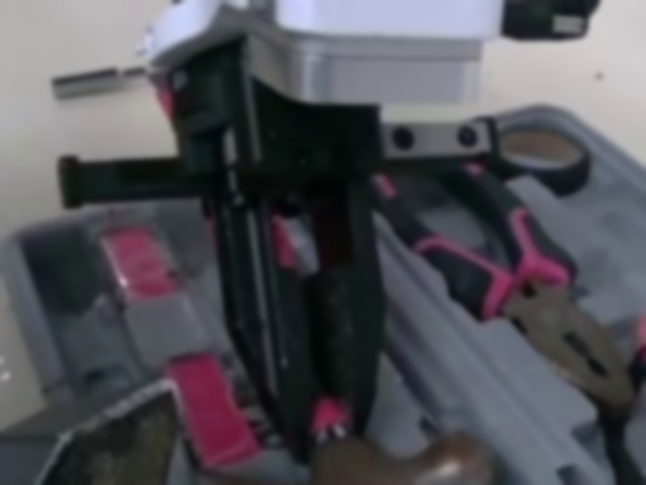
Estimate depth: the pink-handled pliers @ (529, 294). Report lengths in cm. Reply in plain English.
Its depth is about 31.0 centimetres.

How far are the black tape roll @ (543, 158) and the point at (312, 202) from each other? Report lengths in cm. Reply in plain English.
Straight line: 16.6 centimetres.

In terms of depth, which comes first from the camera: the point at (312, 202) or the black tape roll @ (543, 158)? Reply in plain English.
It looks like the point at (312, 202) is nearer.

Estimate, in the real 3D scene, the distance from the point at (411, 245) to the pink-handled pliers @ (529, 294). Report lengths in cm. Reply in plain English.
It comes to 4.7 centimetres.

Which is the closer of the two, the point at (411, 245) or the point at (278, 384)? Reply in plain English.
I'd say the point at (278, 384).

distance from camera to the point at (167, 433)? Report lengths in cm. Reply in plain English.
Looks like 9.8 centimetres.

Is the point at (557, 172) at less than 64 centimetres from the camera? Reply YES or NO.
YES.

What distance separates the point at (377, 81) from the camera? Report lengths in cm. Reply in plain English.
I'd say 17.4 centimetres.

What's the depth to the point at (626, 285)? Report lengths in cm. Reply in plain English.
I'd estimate 31.2 centimetres.

